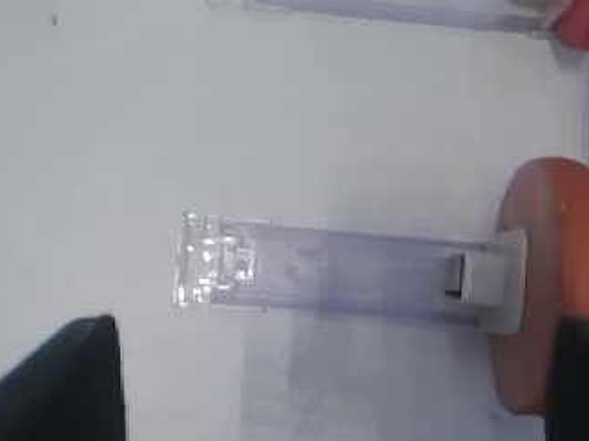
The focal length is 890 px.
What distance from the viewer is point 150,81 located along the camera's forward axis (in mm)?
373

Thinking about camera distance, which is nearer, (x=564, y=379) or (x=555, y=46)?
(x=564, y=379)

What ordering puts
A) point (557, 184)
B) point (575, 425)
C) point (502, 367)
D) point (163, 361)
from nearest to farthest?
point (575, 425), point (557, 184), point (502, 367), point (163, 361)

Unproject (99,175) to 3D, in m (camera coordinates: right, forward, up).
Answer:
(-0.080, 0.369, 0.019)

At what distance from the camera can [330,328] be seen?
0.368 m

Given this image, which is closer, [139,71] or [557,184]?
[557,184]

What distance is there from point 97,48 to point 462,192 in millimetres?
164

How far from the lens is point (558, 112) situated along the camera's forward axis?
0.380 metres

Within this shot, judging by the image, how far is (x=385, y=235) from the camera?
0.371 meters

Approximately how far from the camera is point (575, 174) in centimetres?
29.3

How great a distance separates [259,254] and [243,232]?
1.1cm

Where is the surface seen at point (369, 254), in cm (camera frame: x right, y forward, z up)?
(3.1, 37.1, -1.4)

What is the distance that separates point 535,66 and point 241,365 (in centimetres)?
17.7

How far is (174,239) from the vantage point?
0.368 metres

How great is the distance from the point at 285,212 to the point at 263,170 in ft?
0.065

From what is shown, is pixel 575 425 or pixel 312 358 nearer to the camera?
pixel 575 425

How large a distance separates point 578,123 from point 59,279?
227 mm

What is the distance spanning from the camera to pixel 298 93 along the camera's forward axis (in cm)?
37.5

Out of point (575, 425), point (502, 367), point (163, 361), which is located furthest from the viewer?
point (163, 361)

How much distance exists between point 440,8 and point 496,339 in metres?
0.143

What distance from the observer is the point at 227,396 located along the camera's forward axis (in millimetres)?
365

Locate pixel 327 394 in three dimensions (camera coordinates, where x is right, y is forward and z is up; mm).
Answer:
(13, 366, -70)

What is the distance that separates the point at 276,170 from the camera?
1.221 ft
